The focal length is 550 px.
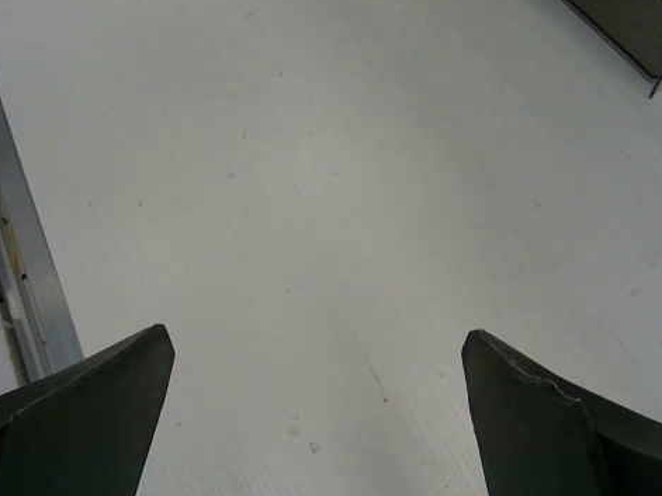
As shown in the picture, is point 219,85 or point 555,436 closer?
point 555,436

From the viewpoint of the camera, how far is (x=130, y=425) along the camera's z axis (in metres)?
0.12

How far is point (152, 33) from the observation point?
449mm

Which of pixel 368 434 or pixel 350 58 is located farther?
pixel 350 58

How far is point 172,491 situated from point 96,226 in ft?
0.61

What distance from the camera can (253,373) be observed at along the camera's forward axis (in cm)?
32.5

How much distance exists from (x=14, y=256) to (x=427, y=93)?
0.31m

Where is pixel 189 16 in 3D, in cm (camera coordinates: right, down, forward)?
(-11.3, -18.5, 45.1)

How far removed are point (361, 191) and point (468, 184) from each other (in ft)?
0.23

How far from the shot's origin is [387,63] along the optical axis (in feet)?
1.33

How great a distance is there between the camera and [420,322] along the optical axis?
325 millimetres

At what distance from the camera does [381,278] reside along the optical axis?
13.37 inches

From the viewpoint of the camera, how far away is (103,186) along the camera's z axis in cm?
39.4

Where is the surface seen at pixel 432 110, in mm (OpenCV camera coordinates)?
(70, -95, 386)

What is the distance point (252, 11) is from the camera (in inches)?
17.49

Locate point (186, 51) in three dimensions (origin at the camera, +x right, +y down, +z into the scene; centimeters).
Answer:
(-11.2, -15.2, 43.6)

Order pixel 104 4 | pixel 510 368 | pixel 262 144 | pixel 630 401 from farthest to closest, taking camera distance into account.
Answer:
pixel 104 4, pixel 262 144, pixel 630 401, pixel 510 368

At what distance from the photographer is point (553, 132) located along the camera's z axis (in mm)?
366

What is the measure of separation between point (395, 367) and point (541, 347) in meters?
0.08

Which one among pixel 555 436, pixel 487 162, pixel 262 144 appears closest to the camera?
pixel 555 436

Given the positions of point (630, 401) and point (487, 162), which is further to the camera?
point (487, 162)

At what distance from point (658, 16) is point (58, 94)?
42.3 cm

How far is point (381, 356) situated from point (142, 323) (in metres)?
0.15
